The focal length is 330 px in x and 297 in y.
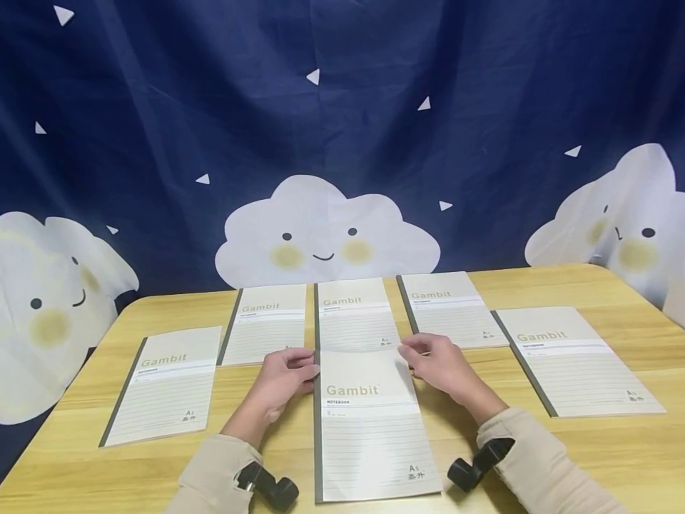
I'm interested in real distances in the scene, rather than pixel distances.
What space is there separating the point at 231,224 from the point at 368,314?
12.70 inches

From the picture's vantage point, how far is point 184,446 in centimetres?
43.7

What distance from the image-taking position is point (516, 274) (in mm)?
690

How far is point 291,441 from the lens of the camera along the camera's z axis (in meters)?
0.433

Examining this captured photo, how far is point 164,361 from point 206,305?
0.149 meters

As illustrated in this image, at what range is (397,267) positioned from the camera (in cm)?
70.5

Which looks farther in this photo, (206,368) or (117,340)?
(117,340)

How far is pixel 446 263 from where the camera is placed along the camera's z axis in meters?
0.703

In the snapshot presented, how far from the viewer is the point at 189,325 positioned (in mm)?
620

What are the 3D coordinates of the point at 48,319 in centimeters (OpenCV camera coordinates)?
(-46.0, 10.9, 50.6)

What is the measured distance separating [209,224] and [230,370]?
0.296 meters

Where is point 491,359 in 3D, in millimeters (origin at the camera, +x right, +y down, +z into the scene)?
(231, 177, 531)

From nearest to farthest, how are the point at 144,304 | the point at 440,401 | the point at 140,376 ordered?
the point at 440,401 → the point at 140,376 → the point at 144,304

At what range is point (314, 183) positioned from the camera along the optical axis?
1.922 feet

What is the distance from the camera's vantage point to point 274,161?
557 millimetres

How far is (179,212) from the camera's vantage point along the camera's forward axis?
0.603 metres

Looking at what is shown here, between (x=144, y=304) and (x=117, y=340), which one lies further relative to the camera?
(x=144, y=304)

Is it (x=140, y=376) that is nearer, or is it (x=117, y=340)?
(x=140, y=376)

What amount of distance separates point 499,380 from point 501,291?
0.683 feet

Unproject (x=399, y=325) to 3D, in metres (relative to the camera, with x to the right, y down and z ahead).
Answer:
(0.100, 0.135, 0.598)

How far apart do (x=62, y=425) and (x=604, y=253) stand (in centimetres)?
104.5

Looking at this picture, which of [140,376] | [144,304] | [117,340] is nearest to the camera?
[140,376]

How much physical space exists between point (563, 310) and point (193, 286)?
0.714 meters
